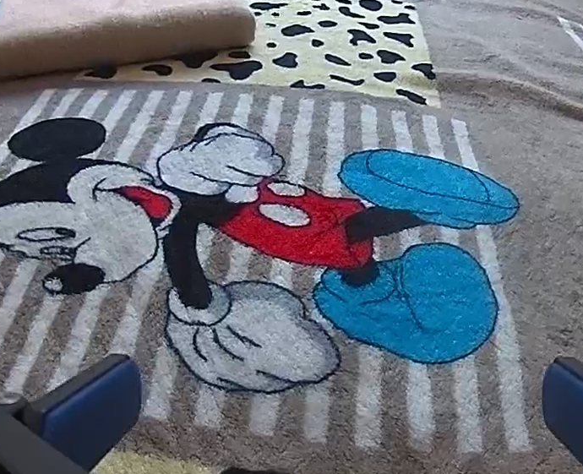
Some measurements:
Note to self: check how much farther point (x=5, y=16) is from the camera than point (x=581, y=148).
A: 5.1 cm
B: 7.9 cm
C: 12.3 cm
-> B: 7.9 cm
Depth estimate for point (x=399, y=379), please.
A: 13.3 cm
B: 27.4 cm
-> B: 27.4 cm
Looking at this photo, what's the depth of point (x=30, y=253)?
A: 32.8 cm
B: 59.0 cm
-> A: 32.8 cm
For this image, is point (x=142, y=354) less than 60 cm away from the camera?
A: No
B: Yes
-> B: Yes
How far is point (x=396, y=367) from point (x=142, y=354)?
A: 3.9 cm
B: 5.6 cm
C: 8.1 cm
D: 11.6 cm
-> D: 11.6 cm
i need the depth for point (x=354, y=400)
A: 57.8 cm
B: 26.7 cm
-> B: 26.7 cm
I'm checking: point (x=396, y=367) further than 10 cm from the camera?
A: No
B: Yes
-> B: Yes
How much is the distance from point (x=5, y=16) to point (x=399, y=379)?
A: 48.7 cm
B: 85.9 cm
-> A: 48.7 cm
